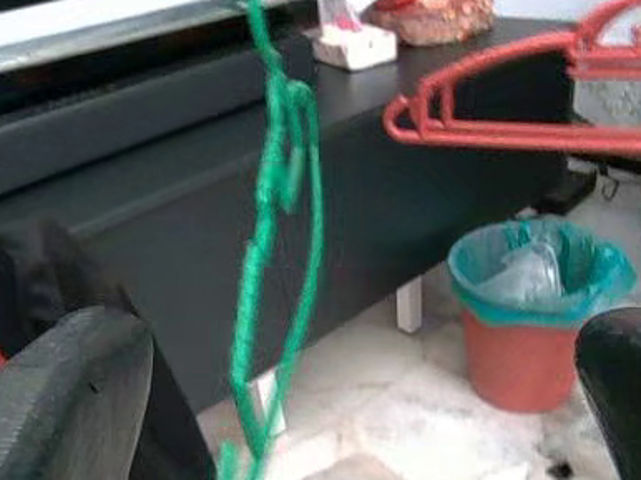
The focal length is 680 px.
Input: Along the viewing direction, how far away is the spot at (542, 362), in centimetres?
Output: 104.7 centimetres
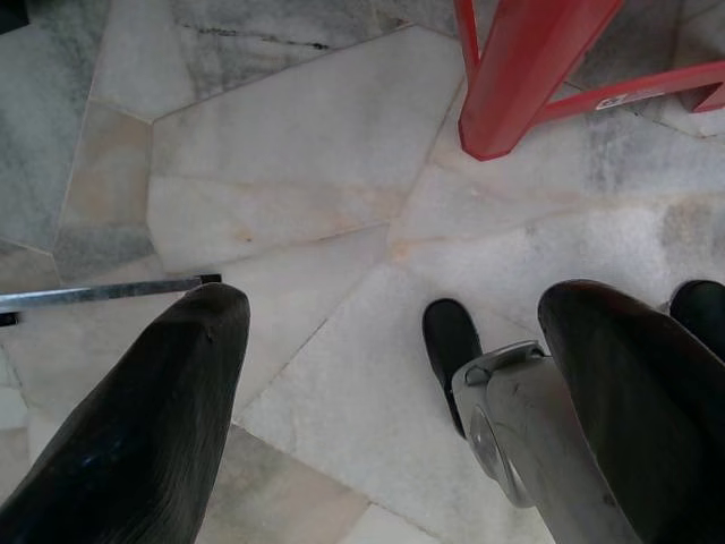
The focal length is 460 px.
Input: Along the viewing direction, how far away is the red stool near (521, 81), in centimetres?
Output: 39.9 centimetres
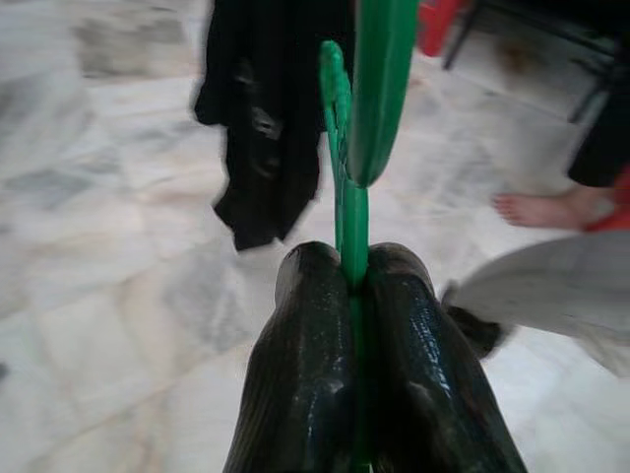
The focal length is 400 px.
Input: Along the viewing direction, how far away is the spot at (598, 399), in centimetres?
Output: 87.4 centimetres
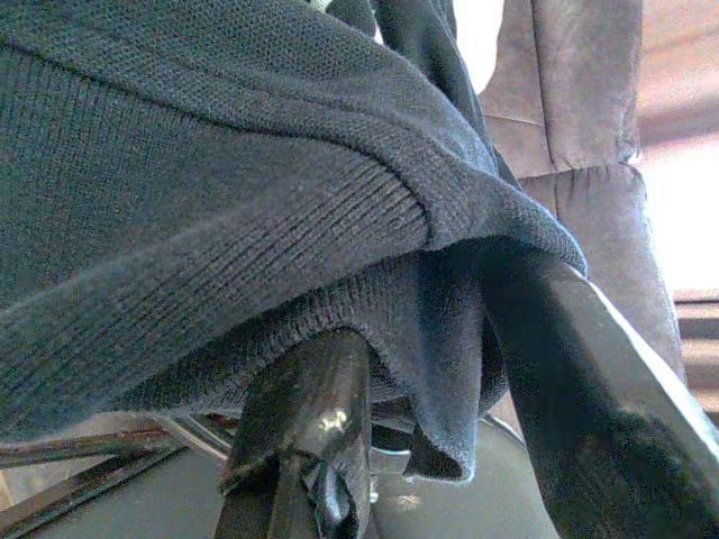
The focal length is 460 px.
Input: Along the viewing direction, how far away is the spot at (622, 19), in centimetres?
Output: 84.9 centimetres
